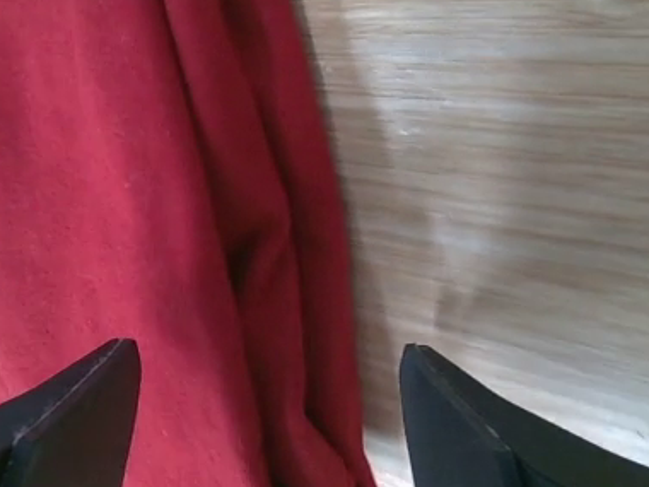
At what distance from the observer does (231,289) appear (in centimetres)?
16.2

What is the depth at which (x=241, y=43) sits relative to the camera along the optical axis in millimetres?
149

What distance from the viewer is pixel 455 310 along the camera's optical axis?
0.515ft

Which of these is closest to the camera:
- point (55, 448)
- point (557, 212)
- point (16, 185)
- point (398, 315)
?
point (55, 448)

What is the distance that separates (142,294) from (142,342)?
0.052ft

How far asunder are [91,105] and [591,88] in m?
0.109

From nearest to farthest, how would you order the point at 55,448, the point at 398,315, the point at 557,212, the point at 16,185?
the point at 55,448 → the point at 557,212 → the point at 398,315 → the point at 16,185

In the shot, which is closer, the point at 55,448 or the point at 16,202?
the point at 55,448

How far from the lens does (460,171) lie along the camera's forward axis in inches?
5.57

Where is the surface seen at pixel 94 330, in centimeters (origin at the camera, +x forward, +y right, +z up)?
(19.4, -6.8, -2.6)

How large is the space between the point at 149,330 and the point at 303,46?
0.266ft

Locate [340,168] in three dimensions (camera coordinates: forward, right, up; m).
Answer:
(0.158, 0.004, 0.017)

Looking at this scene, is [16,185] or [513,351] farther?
[16,185]

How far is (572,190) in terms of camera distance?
0.428ft

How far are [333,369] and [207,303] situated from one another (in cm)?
3.8

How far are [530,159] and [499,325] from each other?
4.0 cm

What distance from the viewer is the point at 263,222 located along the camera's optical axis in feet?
0.517

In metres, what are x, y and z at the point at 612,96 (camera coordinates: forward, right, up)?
(0.120, 0.049, 0.025)

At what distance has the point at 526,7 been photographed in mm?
122

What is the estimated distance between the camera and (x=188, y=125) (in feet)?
0.491

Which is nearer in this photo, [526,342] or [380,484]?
[526,342]

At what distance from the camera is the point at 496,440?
9.1cm

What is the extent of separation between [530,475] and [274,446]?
10.6 cm
